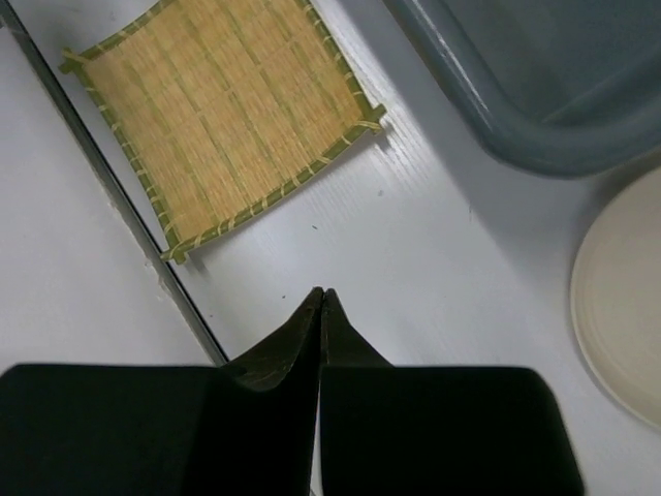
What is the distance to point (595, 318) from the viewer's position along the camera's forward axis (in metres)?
0.297

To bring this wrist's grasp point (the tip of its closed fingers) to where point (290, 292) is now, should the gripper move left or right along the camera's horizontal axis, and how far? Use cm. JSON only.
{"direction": "left", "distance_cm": 3.6}

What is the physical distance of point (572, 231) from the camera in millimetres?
299

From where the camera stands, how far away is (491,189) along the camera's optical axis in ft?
1.013

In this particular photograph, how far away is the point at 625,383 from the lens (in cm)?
29.5

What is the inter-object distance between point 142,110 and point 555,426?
410mm

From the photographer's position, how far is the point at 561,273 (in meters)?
0.301

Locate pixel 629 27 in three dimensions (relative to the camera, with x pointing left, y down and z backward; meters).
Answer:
(-0.202, -0.152, -0.280)

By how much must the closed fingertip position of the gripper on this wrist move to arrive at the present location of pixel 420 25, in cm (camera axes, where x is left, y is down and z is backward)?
(-4.2, -11.6, -2.9)

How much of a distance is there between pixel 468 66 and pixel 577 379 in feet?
0.827

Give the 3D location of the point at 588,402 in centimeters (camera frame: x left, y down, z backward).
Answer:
(-18.7, 11.8, -30.1)

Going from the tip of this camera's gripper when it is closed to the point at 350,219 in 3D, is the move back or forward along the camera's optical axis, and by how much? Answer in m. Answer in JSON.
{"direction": "forward", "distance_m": 0.184}

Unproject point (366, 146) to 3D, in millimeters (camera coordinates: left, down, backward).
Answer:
(-21, -80, -327)

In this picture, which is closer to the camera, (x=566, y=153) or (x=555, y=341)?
(x=566, y=153)

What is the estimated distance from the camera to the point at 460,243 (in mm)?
315

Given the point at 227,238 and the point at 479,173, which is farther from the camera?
the point at 227,238

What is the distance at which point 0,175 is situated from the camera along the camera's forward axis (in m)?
0.405

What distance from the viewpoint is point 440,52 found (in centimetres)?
17.6

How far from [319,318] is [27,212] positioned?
42.3cm

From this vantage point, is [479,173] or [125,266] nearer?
[479,173]

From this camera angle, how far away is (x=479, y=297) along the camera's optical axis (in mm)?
314

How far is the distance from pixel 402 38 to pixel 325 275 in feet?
0.652

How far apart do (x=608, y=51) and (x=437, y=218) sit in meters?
0.166

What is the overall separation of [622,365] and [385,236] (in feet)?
0.651

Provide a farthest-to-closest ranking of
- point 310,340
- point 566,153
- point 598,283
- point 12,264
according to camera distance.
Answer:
1. point 12,264
2. point 598,283
3. point 566,153
4. point 310,340

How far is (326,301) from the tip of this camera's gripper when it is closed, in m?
0.019

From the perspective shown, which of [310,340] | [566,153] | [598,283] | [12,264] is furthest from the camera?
[12,264]
